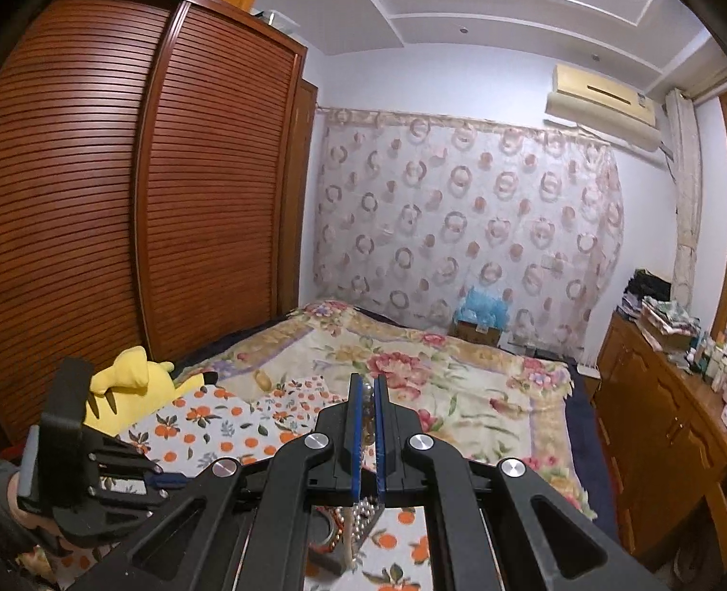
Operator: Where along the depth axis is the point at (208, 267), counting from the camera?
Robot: About 1.023 m from the camera.
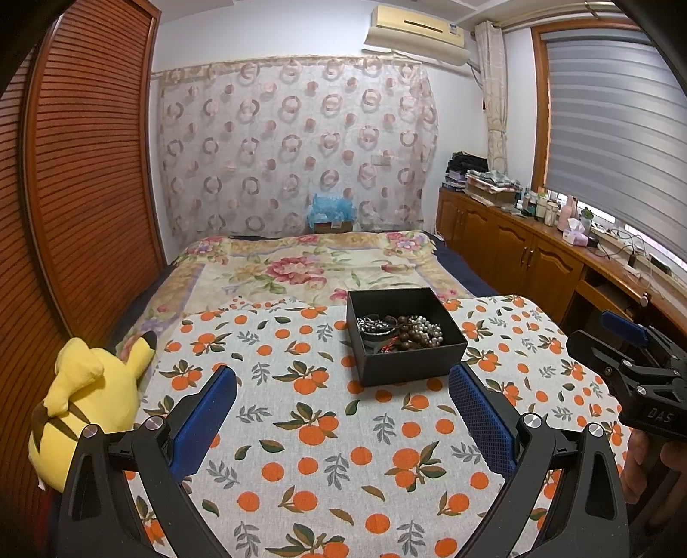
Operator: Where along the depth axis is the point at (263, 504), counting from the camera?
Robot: About 0.163 m from the camera.
